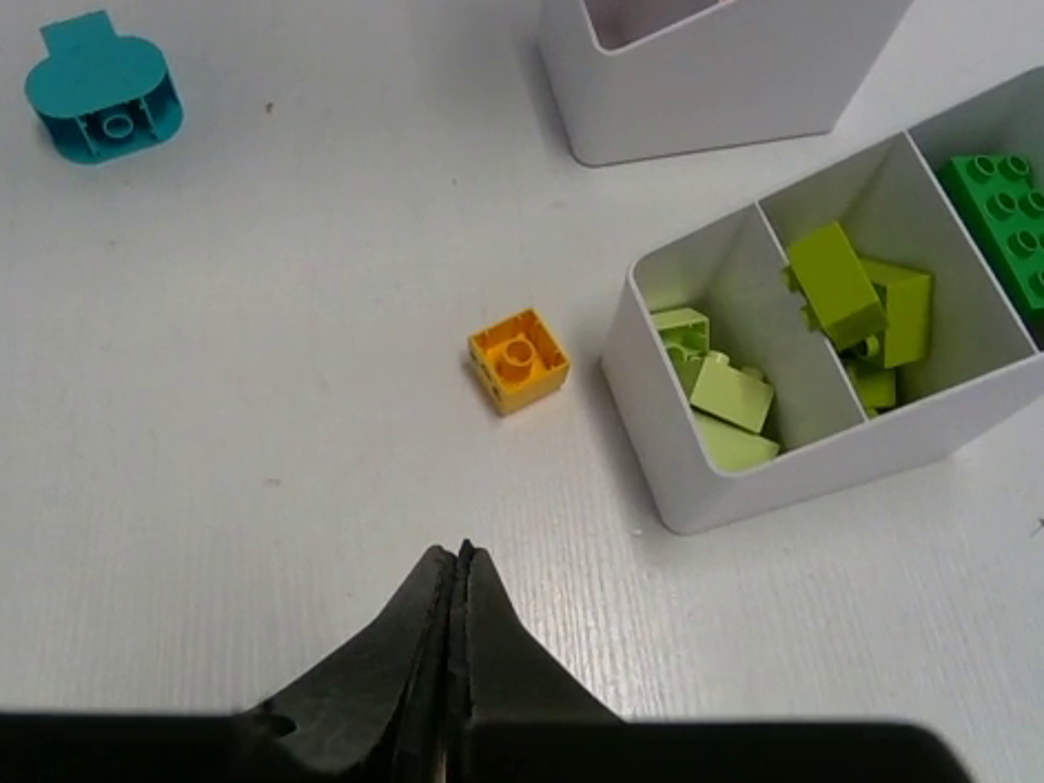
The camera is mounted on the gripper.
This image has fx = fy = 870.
Q: Rotate this image 180 degrees: would the dark green lego @ (x=994, y=194) then appear lower than the orange lego @ (x=522, y=364)? Format: JSON
A: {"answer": "yes"}
Q: Would nudging the orange lego @ (x=522, y=364) rightward in the camera's view give it more room from the dark green lego @ (x=994, y=194)? Format: JSON
A: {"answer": "no"}
Q: Suppose each object is pasted where the other one was. Is the dark green lego @ (x=994, y=194) now to the left or right of the orange lego @ (x=522, y=364)? Format: JSON
A: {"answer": "left"}
